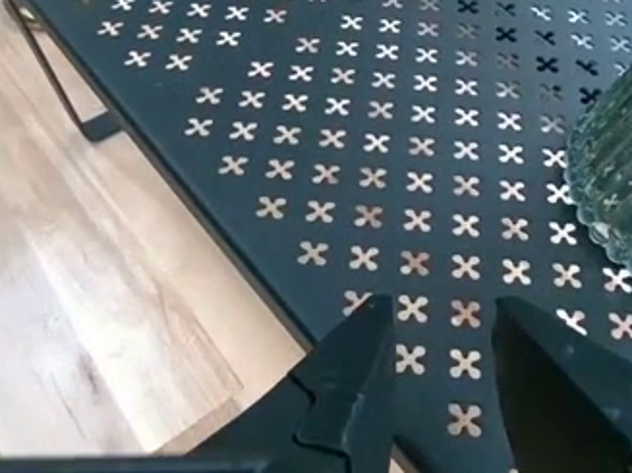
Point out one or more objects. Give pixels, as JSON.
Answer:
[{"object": "mesh stand", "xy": [402, 153]}]

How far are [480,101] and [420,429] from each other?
0.088 metres

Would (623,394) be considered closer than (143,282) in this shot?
Yes

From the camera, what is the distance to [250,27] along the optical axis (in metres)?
0.184

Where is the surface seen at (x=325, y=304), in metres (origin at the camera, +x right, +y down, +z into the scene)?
(0.002, 0.014, 0.135)

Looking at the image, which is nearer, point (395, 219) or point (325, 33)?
point (395, 219)

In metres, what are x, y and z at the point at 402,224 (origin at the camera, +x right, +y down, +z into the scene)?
(0.020, -0.003, 0.144)

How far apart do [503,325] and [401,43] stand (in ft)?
0.356

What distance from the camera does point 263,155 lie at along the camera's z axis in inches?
6.22

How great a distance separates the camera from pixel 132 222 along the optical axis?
0.317 meters

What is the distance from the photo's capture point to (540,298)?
0.132 meters

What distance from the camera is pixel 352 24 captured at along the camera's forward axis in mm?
183

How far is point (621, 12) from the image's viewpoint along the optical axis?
0.179 m

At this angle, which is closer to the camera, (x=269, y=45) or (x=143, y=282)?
(x=269, y=45)

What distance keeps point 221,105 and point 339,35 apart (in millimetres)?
41

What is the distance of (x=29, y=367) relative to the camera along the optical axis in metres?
0.281

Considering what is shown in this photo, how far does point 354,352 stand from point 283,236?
0.219 ft

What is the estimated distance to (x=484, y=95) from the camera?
0.539 ft
